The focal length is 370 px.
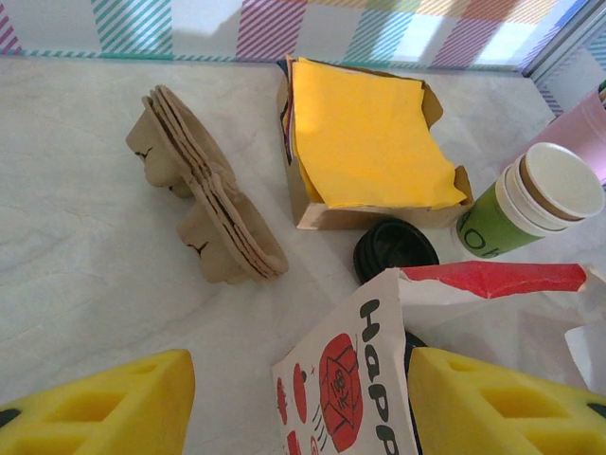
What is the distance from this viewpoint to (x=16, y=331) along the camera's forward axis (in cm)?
30.9

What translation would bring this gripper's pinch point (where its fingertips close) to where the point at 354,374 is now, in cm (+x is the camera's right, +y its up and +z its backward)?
(2.3, -2.6, -6.2)

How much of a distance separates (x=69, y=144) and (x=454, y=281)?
0.415 m

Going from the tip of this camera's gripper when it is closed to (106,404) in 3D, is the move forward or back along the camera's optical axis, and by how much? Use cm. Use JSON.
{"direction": "back", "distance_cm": 2.2}

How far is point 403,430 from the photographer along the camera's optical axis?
11.3cm

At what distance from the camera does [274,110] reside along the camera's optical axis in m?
0.498

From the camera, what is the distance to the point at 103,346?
32.1 centimetres

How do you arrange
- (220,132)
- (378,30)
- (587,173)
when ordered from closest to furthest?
(587,173) < (220,132) < (378,30)

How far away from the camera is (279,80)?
527mm

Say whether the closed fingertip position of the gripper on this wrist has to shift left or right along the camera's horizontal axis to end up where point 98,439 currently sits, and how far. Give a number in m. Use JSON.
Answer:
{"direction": "left", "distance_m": 0.031}

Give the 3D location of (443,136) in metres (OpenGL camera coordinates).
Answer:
(0.223, 0.141, -0.565)

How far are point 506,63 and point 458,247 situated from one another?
46.8cm

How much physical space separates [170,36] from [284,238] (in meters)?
0.312

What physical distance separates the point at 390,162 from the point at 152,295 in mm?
309

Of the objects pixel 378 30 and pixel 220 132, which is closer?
pixel 220 132

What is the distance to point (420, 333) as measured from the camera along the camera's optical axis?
275mm

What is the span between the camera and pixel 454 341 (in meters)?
0.264

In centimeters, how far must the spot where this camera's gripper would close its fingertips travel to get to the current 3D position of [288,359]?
20.7

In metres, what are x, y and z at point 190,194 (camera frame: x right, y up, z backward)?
(-0.114, 0.036, -0.396)

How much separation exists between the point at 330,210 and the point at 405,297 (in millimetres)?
251

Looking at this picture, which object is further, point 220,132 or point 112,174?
point 220,132

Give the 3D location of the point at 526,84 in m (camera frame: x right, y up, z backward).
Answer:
(0.435, 0.273, -0.699)

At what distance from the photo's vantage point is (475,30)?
0.617 meters

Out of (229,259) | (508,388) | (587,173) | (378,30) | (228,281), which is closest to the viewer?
(508,388)

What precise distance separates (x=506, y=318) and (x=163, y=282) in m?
0.290

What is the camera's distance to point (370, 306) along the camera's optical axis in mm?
137
